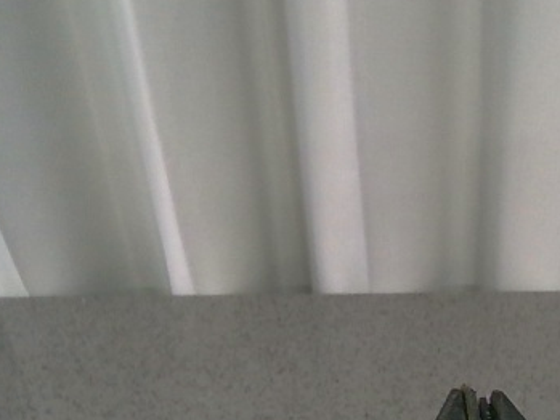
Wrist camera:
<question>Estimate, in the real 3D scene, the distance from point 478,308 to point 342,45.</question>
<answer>~27.7 centimetres</answer>
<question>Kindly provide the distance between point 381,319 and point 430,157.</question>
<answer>~16.2 centimetres</answer>
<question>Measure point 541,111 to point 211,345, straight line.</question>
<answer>~37.0 centimetres</answer>
